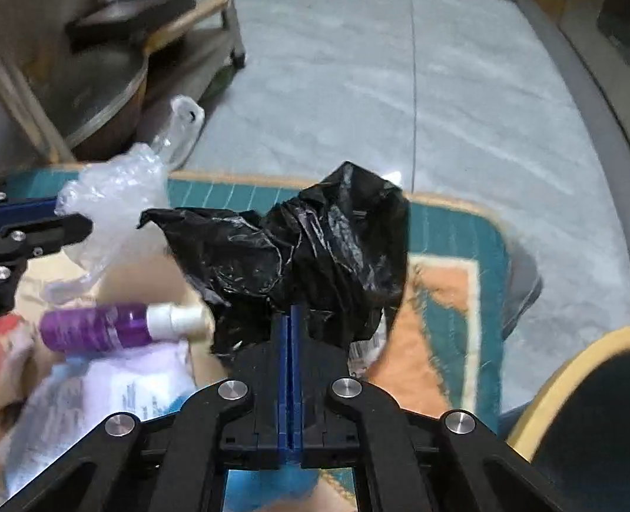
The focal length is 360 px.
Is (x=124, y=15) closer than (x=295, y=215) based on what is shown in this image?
No

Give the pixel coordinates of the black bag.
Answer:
(320, 240)

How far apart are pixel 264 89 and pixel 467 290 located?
659 mm

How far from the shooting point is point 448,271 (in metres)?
0.23

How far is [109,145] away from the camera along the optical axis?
413 millimetres

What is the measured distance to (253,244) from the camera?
0.14 meters

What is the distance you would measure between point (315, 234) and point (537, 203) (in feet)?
1.83

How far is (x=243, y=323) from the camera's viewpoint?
5.41 inches

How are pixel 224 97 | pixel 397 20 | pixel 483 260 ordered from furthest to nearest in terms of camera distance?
pixel 397 20 > pixel 224 97 > pixel 483 260

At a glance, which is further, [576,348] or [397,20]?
[397,20]

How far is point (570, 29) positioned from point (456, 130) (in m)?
0.53

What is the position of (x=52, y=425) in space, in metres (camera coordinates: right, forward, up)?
(-0.152, 0.156, -0.105)

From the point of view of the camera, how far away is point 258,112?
2.234ft

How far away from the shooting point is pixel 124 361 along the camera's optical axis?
19.2cm

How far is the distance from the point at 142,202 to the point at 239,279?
3.42 inches

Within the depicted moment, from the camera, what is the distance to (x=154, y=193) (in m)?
0.18

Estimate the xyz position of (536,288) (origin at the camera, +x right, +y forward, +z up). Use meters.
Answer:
(0.228, 0.323, -0.037)

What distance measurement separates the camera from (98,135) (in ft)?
1.23
